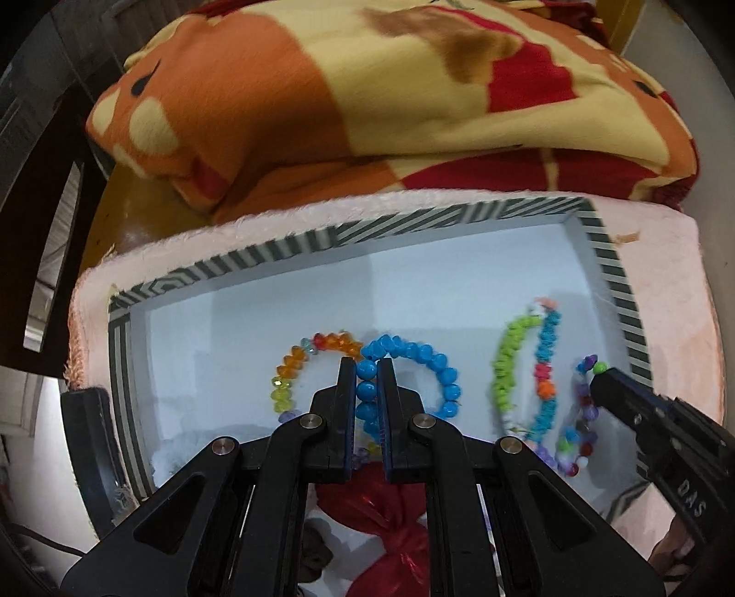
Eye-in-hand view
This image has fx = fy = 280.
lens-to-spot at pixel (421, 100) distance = 11.6 cm
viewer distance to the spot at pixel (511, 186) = 17.5 cm
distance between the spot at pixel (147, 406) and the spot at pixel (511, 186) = 29.0 cm
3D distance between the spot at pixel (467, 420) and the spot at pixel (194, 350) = 16.5 cm
